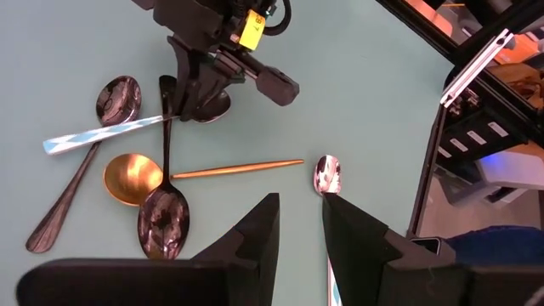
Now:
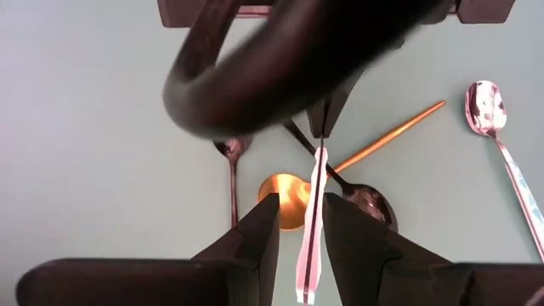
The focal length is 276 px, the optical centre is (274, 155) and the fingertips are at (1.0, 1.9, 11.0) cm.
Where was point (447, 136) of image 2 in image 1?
[293, 186]
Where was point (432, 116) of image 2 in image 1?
[284, 168]
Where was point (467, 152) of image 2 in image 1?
[303, 206]
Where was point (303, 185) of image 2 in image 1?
[157, 173]
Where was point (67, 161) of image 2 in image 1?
out of view
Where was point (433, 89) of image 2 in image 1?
[293, 148]
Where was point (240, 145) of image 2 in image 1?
[118, 117]
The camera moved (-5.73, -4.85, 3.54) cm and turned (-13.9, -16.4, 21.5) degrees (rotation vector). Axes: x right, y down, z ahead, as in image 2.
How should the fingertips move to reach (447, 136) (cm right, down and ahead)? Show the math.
Match in image 1: (293, 186)
Lens distortion: small
Without the rotation = (293, 186) rotated by (13.9, 16.4, -21.5) degrees = (373, 94)
Parallax in x = 373 − 447 = -74 px
Pixels from centre = 373 − 274 = 99 px
Depth = (focal length × move right − pixels from centre × move ahead) ÷ parallax = (276 × (-5.73) − 99 × 3.54) ÷ (-74) = (-1581.48 − 350.46) ÷ (-74) = -1931.94 ÷ (-74) = 26.1 cm
Right of the camera = (x − centre x) × depth ÷ focal length = (447 − 274) × 26.1 ÷ 276 = 16.4 cm
Down from the camera = (y − centre y) × depth ÷ focal length = (136 − 155) × 26.1 ÷ 276 = -1.8 cm
Offset = (right, down, depth) − fingertips = (16.4, -1.8, 26.1) − (1.0, 1.9, 11.0) = (15.4, -3.7, 15.1) cm
Between the fingers? no
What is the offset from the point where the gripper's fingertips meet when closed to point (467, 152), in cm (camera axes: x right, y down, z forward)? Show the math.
Match in image 1: (303, 206)
Lens distortion: small
Without the rotation = (303, 206) rotated by (13.9, 16.4, -21.5) degrees = (391, 110)
Parallax in x = 391 − 467 = -76 px
Pixels from centre = 391 − 274 = 117 px
Depth = (focal length × move right − pixels from centre × move ahead) ÷ parallax = (276 × (-5.73) − 117 × 3.54) ÷ (-76) = (-1581.48 − 414.18) ÷ (-76) = -1995.66 ÷ (-76) = 26.3 cm
Right of the camera ≈ 18.6 cm
Down from the camera ≈ -0.3 cm
Offset = (right, down, depth) − fingertips = (18.6, -0.3, 26.3) − (1.0, 1.9, 11.0) = (17.6, -2.2, 15.3) cm
Between the fingers? no
